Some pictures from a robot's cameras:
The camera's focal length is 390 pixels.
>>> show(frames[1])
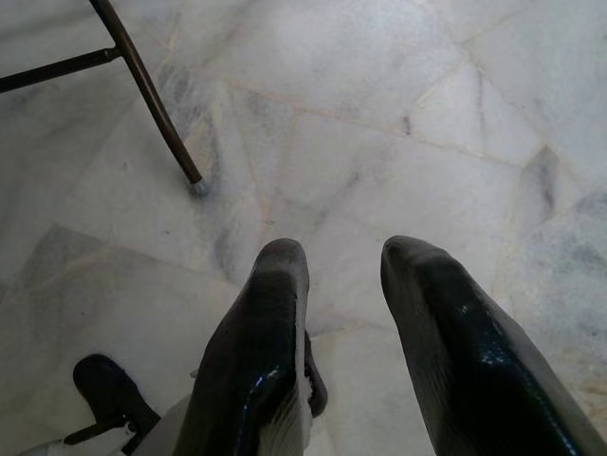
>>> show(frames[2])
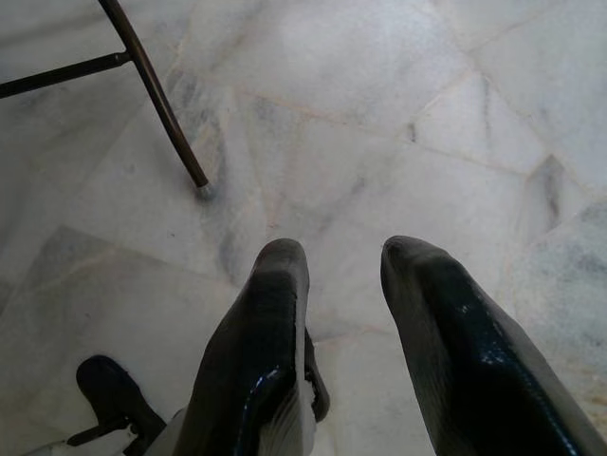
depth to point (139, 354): 653 millimeters
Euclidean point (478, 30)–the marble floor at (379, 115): 234 millimeters
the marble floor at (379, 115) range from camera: 672 millimeters
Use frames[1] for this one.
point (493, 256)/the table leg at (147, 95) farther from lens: point (493, 256)
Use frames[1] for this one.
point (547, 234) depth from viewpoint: 641 millimeters
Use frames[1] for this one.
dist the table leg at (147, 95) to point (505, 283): 639 millimeters
